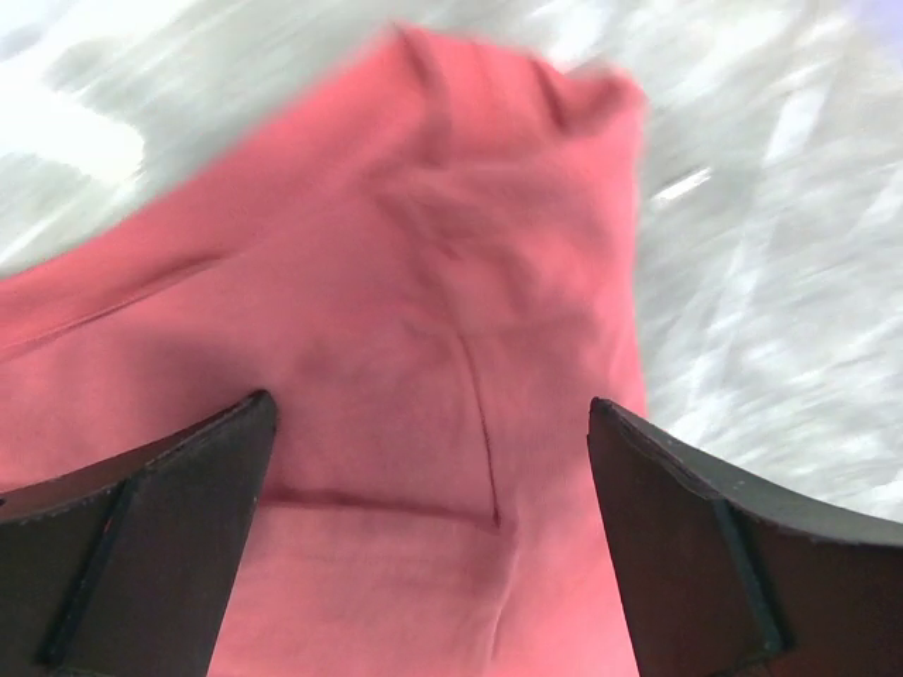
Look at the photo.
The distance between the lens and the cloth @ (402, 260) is 6.1 inches.
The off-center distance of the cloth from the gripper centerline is 0.3 inches to the left.
